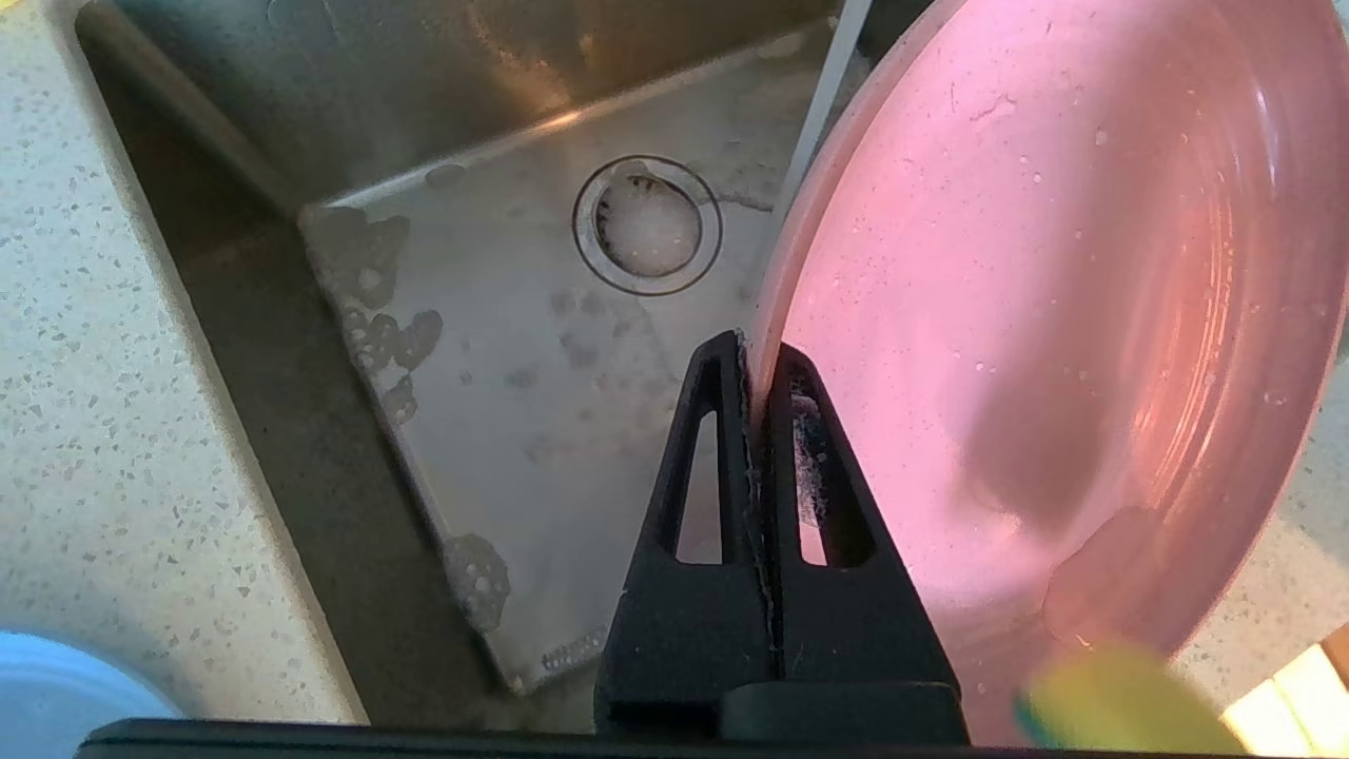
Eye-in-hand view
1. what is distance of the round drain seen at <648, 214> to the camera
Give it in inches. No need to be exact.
About 21 inches
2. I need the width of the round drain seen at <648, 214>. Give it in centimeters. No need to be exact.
About 12 centimeters
